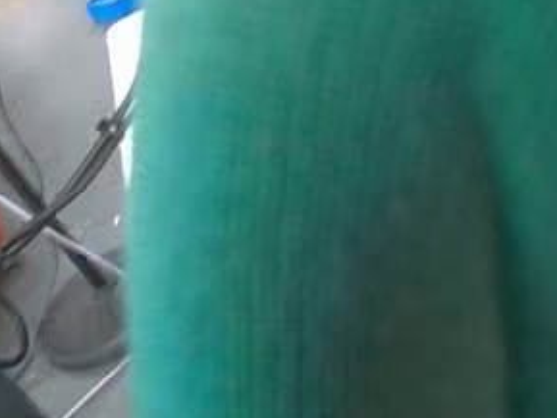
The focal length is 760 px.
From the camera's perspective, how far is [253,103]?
0.050m

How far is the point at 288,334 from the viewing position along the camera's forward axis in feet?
0.164

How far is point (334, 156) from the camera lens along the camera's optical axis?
0.050 metres

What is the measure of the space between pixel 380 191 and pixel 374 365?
0.038 ft

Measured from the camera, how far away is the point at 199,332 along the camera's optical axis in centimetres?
5.1

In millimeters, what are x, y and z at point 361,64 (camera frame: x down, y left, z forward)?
(-9, -5, 50)

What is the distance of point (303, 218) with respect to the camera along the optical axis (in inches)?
1.95

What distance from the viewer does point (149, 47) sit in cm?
5.3

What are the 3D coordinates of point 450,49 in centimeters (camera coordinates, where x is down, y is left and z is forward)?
(-1.0, -1.1, 5.0)

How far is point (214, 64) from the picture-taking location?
0.050 metres

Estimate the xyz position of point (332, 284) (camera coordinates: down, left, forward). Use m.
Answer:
(0.005, -0.004, 0.050)

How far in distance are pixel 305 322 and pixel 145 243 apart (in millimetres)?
12

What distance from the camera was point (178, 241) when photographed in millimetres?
52

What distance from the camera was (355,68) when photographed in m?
0.049

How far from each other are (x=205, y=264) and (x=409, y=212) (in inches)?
0.55
